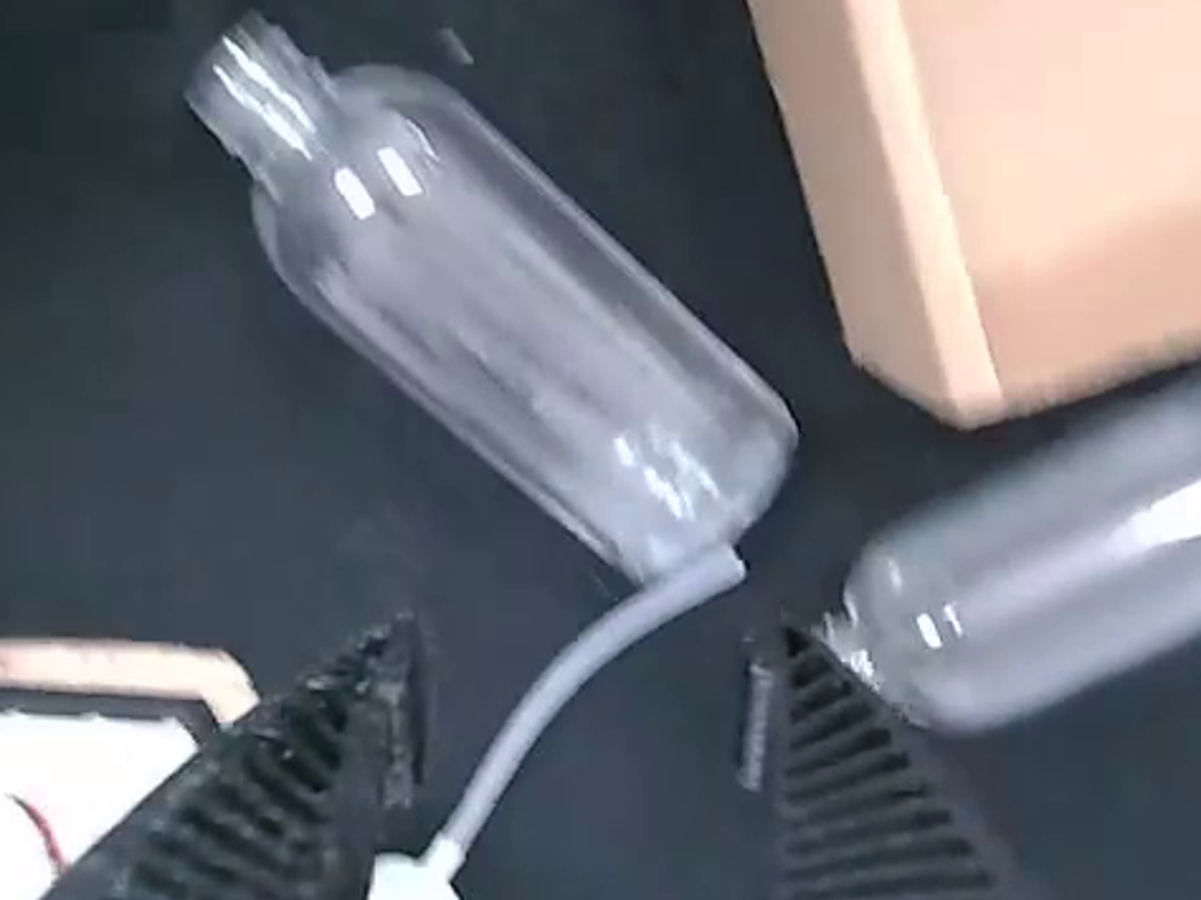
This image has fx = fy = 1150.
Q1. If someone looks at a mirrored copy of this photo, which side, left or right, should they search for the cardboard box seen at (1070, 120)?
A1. Left.

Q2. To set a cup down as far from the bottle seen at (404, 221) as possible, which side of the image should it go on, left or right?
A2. Right.

